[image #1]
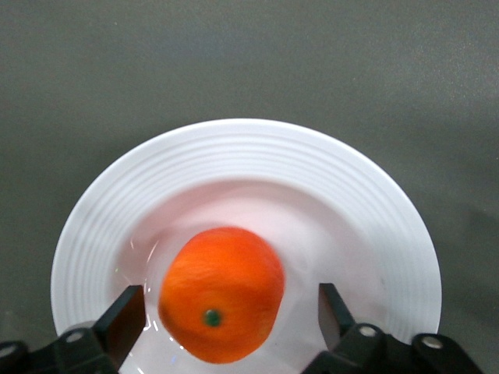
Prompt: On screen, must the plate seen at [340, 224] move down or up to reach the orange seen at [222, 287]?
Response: down

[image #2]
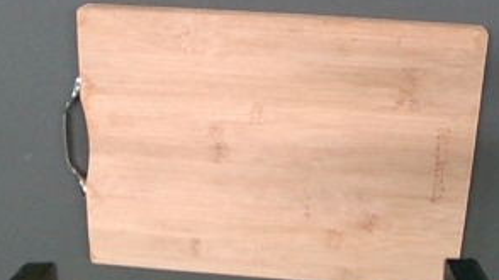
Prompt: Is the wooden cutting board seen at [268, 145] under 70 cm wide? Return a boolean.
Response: true

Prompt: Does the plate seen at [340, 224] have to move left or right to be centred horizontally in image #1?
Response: left

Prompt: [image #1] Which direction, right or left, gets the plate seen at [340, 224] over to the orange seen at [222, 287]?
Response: left

